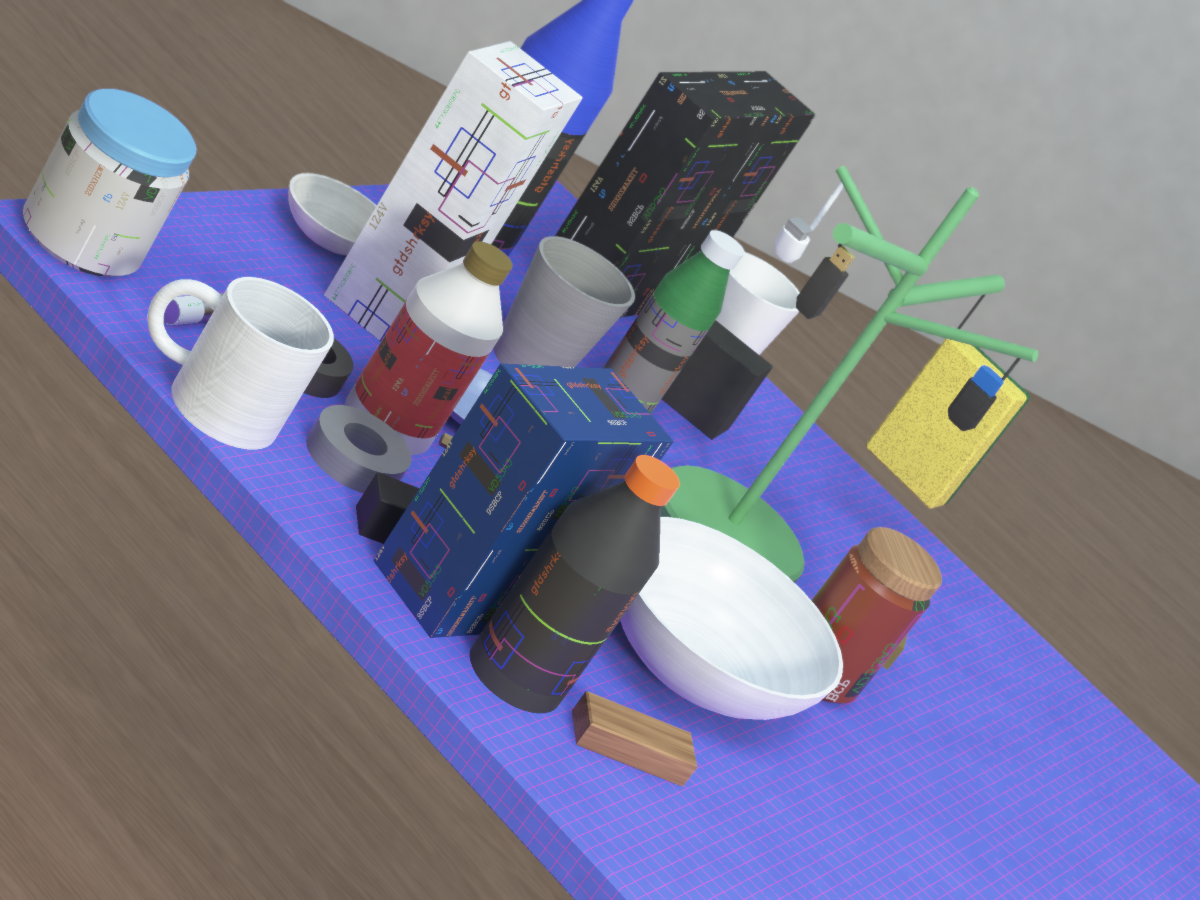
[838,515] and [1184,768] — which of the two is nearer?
[838,515]

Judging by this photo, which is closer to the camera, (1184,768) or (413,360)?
(413,360)

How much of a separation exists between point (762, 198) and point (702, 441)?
2964 mm

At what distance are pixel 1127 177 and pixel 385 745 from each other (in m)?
2.448

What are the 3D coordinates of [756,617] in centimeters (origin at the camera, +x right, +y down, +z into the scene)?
(10.7, 11.4, 169.0)

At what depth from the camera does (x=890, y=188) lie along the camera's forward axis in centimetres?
483.5

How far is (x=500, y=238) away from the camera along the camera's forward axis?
6.207 feet

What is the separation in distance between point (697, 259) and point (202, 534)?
4.639 ft

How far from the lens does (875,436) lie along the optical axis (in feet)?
6.242

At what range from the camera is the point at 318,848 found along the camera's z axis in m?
2.740

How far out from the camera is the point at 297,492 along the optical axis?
1.552m

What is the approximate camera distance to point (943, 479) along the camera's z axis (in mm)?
1874

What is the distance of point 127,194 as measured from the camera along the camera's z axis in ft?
5.212

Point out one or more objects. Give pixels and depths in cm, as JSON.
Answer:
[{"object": "cube", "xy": [383, 506], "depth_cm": 154.1}, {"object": "bottle", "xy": [435, 347], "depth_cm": 161.6}]

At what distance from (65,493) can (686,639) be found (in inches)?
60.06

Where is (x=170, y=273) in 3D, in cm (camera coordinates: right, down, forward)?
(-29.2, -12.0, 168.3)

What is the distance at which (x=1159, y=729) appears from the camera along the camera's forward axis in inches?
163.24

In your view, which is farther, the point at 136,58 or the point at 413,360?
the point at 136,58
